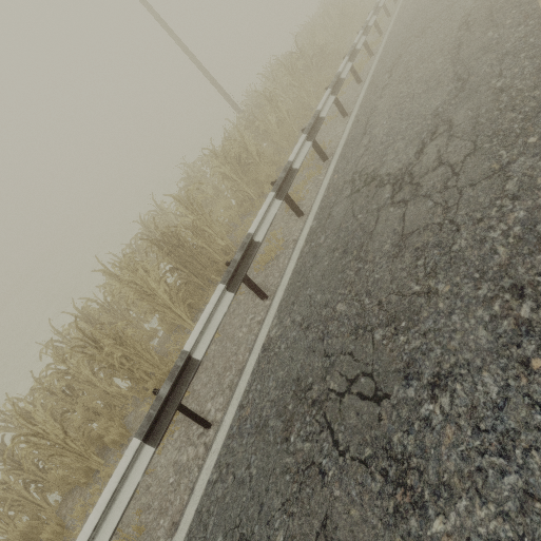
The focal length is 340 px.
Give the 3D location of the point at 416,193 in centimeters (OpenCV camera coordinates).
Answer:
(187, -102, 447)

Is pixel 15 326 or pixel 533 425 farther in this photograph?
pixel 15 326

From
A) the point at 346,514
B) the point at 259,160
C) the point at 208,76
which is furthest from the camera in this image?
the point at 208,76

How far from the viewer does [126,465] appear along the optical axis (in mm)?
3339

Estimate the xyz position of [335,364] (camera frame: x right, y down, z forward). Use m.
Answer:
(0.64, 0.93, 3.53)

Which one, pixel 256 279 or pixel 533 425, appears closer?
pixel 533 425

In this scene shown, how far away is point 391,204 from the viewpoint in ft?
15.3

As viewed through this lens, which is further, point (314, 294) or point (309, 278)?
point (309, 278)

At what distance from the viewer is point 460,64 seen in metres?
6.05

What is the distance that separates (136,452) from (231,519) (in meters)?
1.09

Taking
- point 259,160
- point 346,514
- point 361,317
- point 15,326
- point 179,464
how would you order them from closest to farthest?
point 346,514
point 361,317
point 179,464
point 259,160
point 15,326

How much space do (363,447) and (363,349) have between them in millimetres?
884

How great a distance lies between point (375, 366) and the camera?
127 inches

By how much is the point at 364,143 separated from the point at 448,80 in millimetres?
1681

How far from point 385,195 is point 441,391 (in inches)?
117

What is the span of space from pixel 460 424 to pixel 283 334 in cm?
223

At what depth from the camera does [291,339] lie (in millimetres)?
4235

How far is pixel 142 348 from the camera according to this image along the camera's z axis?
562 centimetres

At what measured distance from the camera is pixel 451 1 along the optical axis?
28.8 feet

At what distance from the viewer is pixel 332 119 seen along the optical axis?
9382 millimetres

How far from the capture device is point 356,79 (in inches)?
387

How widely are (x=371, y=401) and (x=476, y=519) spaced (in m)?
0.99

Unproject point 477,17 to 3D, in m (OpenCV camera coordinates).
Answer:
(4.28, -5.28, 6.98)
